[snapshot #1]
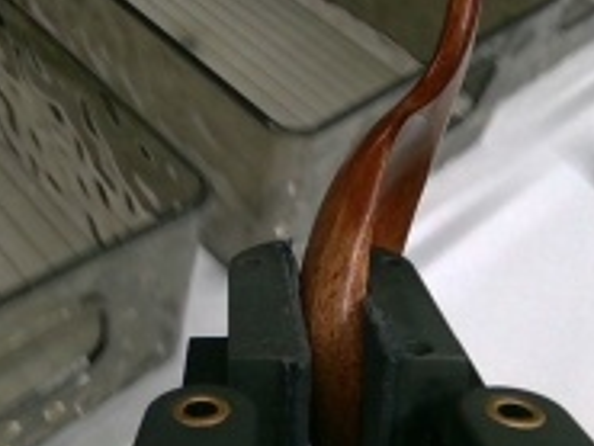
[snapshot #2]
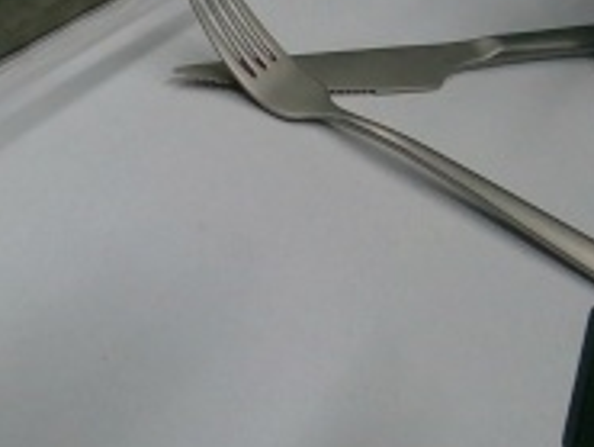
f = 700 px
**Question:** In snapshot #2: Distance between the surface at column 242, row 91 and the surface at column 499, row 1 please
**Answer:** 14.3 cm.

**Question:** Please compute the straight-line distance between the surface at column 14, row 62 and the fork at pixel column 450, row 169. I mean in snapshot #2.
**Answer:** 14.7 cm.

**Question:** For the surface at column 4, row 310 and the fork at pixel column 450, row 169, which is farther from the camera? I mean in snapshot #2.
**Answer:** The fork at pixel column 450, row 169.

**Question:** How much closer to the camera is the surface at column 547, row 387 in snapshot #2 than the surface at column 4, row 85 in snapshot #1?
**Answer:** 6.0 cm.

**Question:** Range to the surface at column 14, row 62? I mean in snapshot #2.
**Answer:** 22.9 cm.

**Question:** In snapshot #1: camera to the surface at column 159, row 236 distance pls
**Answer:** 17.1 cm.

